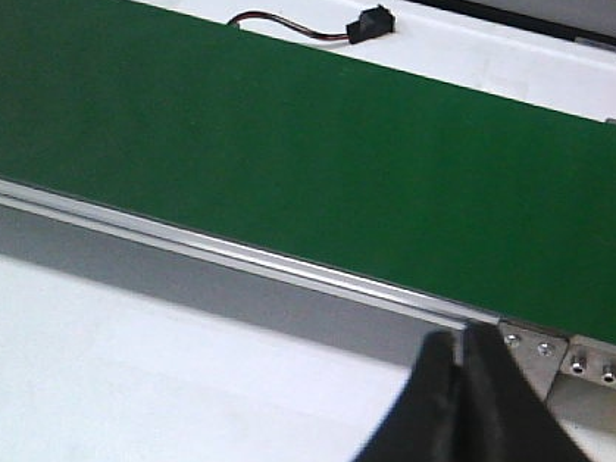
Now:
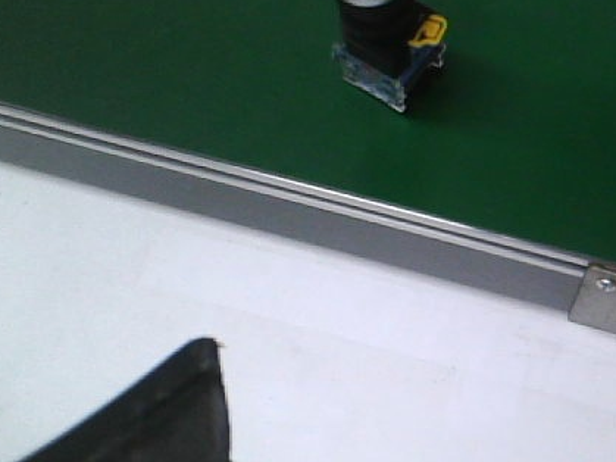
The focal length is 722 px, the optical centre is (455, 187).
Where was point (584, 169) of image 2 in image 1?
[494, 250]
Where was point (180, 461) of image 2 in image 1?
on the gripper
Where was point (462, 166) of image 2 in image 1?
[396, 243]
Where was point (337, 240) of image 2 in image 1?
[278, 321]
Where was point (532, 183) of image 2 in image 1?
[453, 258]
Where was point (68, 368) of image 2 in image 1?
[12, 427]
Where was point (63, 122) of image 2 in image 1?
[53, 195]
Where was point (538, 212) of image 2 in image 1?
[457, 280]
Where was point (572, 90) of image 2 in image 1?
[485, 192]
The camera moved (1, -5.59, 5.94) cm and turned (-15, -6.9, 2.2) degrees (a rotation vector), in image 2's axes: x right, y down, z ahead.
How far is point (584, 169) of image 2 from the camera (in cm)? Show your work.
In image 1: (494, 250)
Lens distortion: small
Corrected for the turn = (494, 250) rotated by (15, 6.9, -2.2) degrees = (582, 56)
Shift in y = 56 − 169 = -113 px
Pixels from centre = 56 − 187 = -131 px
Depth = (focal length × move down − pixels from centre × move ahead) / shift = (722 × (-5.59) − (-131) × 5.94) / (-113) = (-4035.98 − (-778.14)) / (-113) = -3257.84 / (-113) = 28.8 cm
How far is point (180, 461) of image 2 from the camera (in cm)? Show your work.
In image 1: it moves with the camera, so can't triangulate
Estimated depth ≈ 9.6 cm
